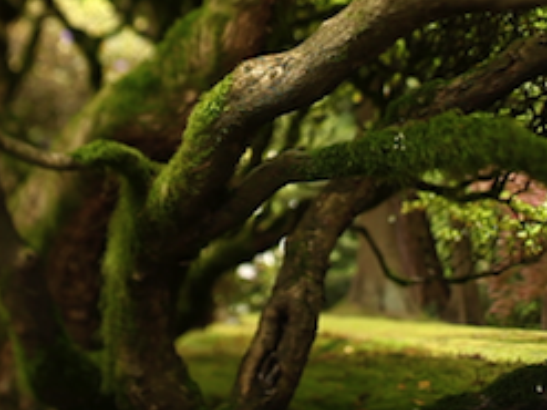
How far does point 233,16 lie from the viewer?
437 centimetres

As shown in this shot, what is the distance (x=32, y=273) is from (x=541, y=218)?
9.85 ft

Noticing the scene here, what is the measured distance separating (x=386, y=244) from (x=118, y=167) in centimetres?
147

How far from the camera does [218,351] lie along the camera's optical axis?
19.5 ft

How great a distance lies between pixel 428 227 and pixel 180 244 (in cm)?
113

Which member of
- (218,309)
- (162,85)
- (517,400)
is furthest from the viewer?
(218,309)

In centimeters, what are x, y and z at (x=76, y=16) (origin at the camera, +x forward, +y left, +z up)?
(1610, 308, 299)

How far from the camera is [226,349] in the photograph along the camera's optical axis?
5887mm

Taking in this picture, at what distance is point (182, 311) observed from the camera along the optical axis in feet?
19.1

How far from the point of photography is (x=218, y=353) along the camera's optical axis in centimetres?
594

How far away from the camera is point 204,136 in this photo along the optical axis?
130 inches

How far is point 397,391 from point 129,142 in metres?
2.01

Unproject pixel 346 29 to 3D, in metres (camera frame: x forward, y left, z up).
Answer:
(2.84, -0.22, 0.52)

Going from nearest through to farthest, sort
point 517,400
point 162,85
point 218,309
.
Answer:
point 517,400 < point 162,85 < point 218,309

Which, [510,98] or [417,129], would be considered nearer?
[417,129]

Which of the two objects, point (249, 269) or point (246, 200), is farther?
point (249, 269)

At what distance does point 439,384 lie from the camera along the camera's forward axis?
3681 mm

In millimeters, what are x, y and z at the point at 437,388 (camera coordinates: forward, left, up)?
(3679, -652, -735)

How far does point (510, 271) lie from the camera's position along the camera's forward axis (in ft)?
11.4

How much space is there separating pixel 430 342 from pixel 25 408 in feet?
12.3

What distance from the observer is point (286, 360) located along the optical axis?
397cm

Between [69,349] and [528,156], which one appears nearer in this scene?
[528,156]

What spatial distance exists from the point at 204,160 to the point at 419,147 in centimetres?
85
